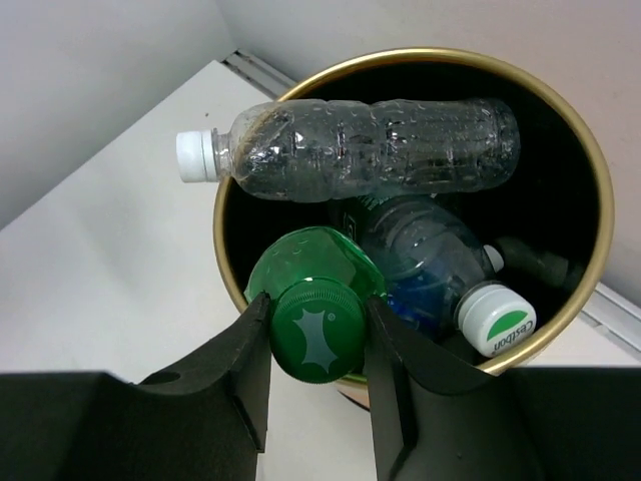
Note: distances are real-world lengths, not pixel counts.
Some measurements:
**Now find how far point <281, 352> is from point <219, 20>. Reply in plain English.**
roughly 84.7 centimetres

**Now find how far point <348, 442> is from point <350, 304>. Reply in plain English.**
roughly 33.9 centimetres

**Now find how far point <533, 122> is from point <243, 67>. Reply in plain English.**
roughly 61.5 centimetres

**Need the camera-distance difference: point <348, 442> minus point <533, 122>. Reply in plain English.**
Something like 16.8 centimetres.

**which is nearer, point <281, 352> or point <243, 67>
Reply in plain English.**
Point <281, 352> is closest.

**camera to point <219, 20> distance pls
Reply in plain English.**
I'd say 78.7 centimetres.

**What's the camera's distance to point <507, 307>? Reply in plain English.**
The camera is 17.4 centimetres from point <507, 307>.

**Checking: how far is point <350, 304> from my camera right now? Reply in plain English.**
The depth is 12.4 centimetres.

